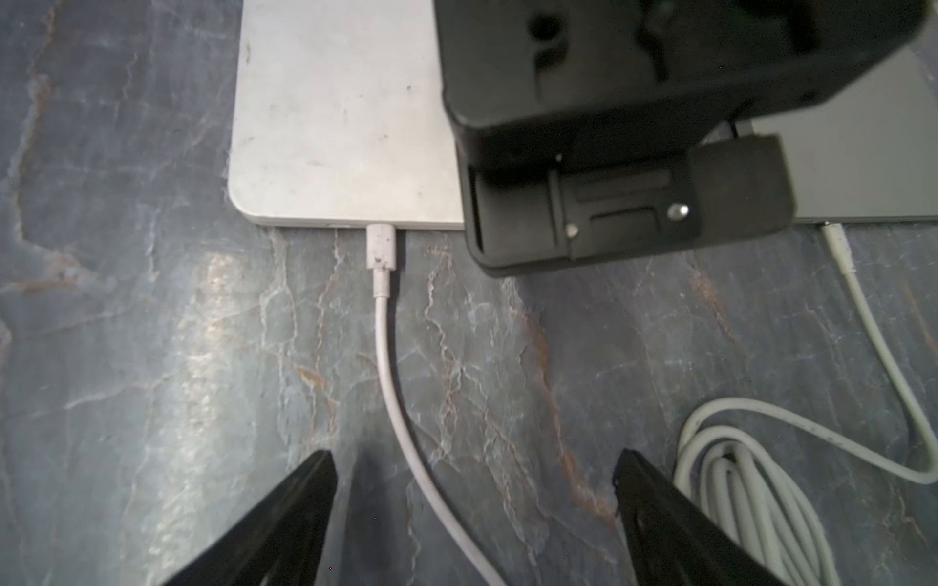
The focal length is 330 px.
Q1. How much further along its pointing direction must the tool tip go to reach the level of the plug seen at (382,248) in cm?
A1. 5.3 cm.

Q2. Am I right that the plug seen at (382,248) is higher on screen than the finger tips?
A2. Yes.

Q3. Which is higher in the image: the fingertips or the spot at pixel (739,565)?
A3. The fingertips.

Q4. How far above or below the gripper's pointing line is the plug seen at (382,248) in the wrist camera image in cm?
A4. Up: 4.5 cm.

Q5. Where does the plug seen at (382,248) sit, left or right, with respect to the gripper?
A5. Left.

